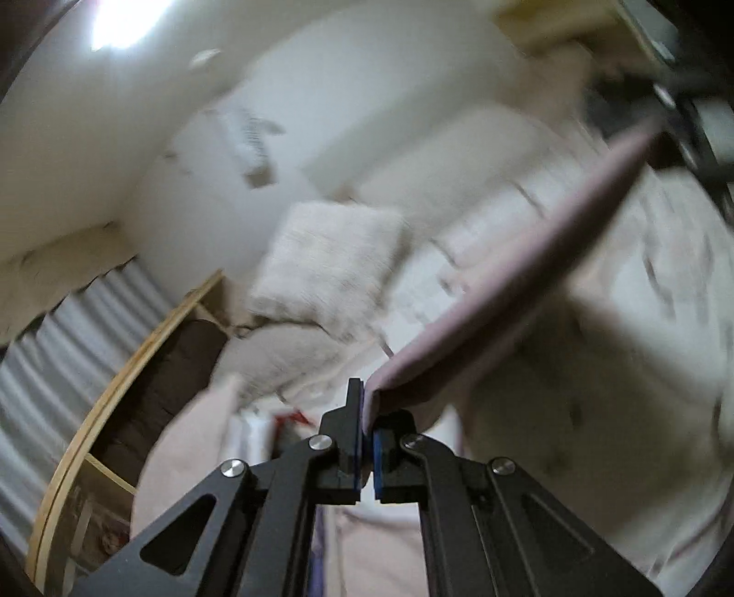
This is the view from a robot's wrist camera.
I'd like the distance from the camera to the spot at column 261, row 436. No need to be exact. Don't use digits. Two hundred ninety-seven millimetres.
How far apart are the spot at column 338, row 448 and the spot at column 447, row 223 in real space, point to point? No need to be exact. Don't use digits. Seven hundred four millimetres.
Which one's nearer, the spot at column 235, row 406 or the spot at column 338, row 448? The spot at column 338, row 448.
